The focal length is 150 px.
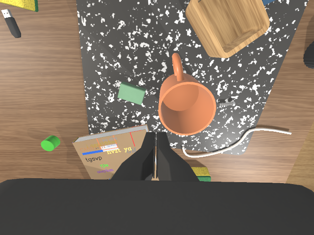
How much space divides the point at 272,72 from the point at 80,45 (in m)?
0.361

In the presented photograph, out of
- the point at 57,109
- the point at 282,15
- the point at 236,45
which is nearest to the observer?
the point at 236,45

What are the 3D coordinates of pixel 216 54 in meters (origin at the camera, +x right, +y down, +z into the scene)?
(0.090, -0.096, 0.222)

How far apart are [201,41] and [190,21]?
3.7 cm

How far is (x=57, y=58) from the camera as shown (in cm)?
28.5

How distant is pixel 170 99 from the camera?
0.988 ft

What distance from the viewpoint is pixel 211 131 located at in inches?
13.01

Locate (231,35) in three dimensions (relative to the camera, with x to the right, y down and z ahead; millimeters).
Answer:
(128, -141, 252)

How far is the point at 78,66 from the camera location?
0.289 m

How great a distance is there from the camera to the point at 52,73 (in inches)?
11.69

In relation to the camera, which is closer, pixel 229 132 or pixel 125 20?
pixel 125 20

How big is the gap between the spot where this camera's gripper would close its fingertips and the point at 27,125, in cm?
38.5

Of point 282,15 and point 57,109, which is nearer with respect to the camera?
point 282,15

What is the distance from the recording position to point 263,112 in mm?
311

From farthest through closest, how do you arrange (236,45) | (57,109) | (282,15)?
(57,109), (282,15), (236,45)

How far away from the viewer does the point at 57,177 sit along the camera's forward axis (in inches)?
16.20

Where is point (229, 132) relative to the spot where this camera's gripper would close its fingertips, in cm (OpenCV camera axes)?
(16.4, 1.3, 21.8)

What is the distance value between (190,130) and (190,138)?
117 mm

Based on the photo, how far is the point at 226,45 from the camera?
0.822ft

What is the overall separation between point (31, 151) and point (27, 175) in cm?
9.4

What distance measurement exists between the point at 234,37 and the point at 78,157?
43.2 cm

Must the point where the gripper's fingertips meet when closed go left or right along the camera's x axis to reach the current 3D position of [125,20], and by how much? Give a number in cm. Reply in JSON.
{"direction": "left", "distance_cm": 5.3}

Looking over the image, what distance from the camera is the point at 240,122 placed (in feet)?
1.049

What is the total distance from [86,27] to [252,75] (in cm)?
31.6

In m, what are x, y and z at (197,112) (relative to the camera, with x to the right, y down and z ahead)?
(0.073, -0.010, 0.267)
